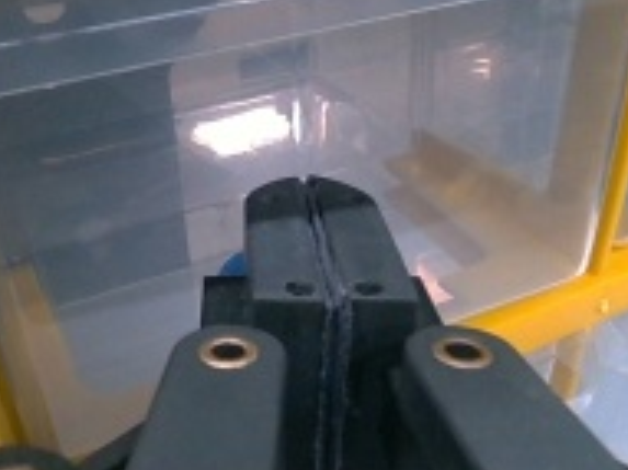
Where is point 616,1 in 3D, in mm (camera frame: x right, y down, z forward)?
(51, -40, 125)

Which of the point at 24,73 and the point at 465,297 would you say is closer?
the point at 24,73

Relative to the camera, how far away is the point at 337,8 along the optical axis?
76mm

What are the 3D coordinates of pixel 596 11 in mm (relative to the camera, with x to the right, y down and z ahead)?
(44, -35, 115)

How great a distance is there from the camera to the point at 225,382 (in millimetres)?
68

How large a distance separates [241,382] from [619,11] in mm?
96

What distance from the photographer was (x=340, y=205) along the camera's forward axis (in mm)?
105

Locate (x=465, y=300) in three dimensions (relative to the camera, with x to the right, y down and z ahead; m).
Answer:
(0.027, 0.012, 0.136)

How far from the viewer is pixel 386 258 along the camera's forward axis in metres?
0.090

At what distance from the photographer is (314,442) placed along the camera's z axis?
0.285 ft

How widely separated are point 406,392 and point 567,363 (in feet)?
0.289

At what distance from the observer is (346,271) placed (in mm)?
87

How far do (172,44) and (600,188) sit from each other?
0.086 meters

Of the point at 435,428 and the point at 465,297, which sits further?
the point at 465,297

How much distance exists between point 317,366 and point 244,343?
0.042ft

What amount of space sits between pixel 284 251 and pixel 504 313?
0.056 meters

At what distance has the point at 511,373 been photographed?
7.4 cm

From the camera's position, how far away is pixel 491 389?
0.071 m

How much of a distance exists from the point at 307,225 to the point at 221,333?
28 millimetres

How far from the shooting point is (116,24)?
67 millimetres
